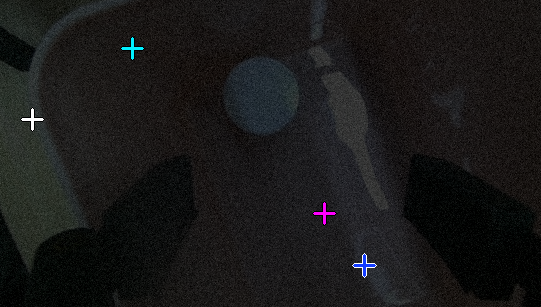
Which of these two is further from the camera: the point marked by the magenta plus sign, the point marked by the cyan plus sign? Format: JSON {"answer": "point marked by the magenta plus sign"}
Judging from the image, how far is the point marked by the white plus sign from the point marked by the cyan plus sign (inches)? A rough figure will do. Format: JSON {"answer_in": 6}
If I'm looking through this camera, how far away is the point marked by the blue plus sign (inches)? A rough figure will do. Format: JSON {"answer_in": 9}
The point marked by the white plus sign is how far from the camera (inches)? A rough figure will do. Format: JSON {"answer_in": 8}
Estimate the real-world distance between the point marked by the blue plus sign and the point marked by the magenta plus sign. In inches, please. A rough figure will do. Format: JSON {"answer_in": 2}
